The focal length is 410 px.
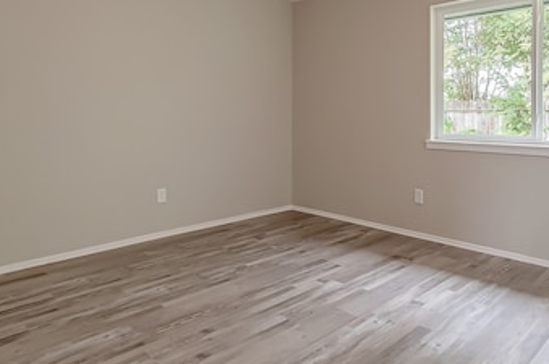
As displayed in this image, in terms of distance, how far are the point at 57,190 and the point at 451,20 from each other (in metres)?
3.51

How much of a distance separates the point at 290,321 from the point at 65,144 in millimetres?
2197

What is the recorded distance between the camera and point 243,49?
4.21 m

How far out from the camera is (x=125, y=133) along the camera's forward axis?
3.56 metres

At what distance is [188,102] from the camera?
3891mm

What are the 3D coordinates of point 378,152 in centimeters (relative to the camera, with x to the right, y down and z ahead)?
(104, -31, 395)

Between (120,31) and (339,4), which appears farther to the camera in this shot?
(339,4)

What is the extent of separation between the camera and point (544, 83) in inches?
112

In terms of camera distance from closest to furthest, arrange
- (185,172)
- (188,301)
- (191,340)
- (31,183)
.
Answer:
(191,340) < (188,301) < (31,183) < (185,172)

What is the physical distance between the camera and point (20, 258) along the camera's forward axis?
3.20m

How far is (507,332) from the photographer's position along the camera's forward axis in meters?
2.13

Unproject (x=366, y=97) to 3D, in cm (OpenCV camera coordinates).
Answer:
(94, -87, 397)

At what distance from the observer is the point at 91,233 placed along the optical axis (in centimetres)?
350

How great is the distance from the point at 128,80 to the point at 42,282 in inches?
63.9

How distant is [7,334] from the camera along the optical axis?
7.64 feet

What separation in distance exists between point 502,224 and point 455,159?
2.02 feet

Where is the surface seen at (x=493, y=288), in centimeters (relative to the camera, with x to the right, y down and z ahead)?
(141, 66, 263)

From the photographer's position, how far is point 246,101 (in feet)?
14.2

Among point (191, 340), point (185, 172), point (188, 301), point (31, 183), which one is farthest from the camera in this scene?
point (185, 172)

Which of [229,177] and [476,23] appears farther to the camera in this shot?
[229,177]

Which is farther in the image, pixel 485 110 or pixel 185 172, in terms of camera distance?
pixel 185 172

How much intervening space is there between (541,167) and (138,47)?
3.37m

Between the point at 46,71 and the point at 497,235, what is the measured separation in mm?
3662
